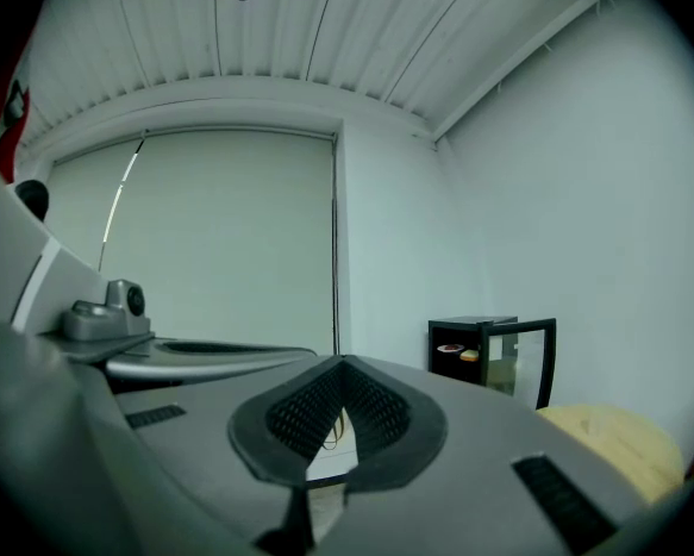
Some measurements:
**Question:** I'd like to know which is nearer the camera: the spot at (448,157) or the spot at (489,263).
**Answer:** The spot at (489,263).

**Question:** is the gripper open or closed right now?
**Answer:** it looks closed, with the finger tips meeting.

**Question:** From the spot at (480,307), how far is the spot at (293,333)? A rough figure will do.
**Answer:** 137cm.

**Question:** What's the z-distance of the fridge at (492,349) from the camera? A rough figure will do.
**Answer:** 62cm.

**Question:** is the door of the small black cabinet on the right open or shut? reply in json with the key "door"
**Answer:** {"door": "open"}

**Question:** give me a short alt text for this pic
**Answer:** robot's view of a white-walled room

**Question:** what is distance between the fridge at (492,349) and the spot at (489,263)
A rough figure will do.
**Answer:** 78cm.

